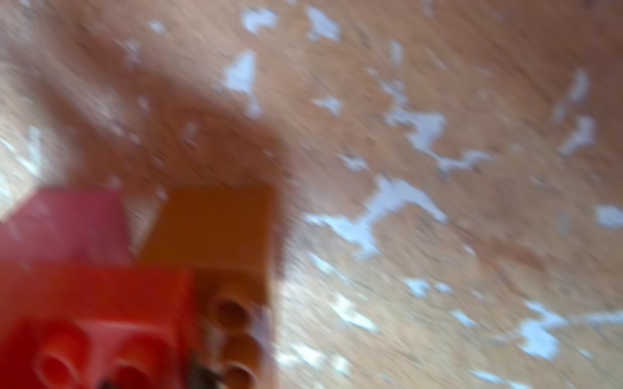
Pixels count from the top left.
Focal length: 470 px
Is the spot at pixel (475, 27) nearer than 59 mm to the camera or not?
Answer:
No.
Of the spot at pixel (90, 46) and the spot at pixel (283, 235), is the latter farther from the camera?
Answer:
Yes.
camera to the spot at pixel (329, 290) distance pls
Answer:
156 mm.
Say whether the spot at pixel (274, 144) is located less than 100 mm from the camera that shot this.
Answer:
No.
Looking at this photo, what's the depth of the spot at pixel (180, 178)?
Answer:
143 mm.
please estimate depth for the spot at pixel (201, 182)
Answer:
144 mm.
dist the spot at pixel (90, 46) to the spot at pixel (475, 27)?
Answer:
103 mm.
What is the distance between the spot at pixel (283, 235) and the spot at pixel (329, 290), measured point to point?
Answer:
21 mm.
